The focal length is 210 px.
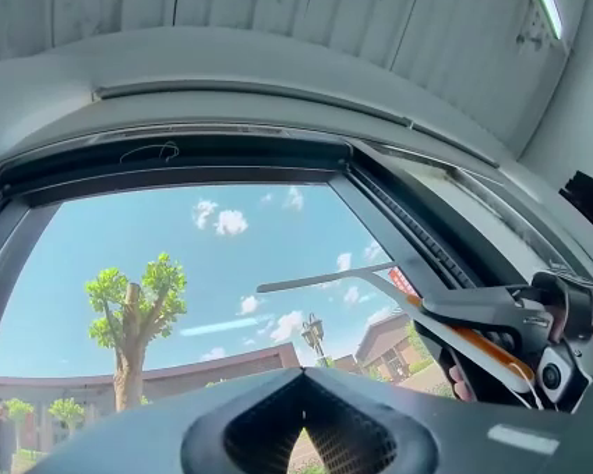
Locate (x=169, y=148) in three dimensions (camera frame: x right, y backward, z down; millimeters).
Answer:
(-223, -337, -162)

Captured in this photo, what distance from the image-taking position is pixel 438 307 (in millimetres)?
139

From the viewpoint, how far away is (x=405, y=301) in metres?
0.169

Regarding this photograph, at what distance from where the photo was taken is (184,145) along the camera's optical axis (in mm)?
349

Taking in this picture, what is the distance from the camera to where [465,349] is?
11.2 centimetres

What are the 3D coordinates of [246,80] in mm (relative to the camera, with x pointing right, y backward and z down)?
(-227, -854, -718)

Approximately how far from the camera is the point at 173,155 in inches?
13.43

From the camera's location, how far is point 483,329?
0.114m

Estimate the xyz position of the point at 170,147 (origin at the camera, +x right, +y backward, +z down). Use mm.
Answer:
(-221, -338, -164)

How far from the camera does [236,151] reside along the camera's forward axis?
15.22 inches

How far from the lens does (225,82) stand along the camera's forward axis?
0.819 m

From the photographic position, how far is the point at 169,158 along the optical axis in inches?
13.32

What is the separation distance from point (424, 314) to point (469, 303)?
0.037 m

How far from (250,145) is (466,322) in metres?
0.425
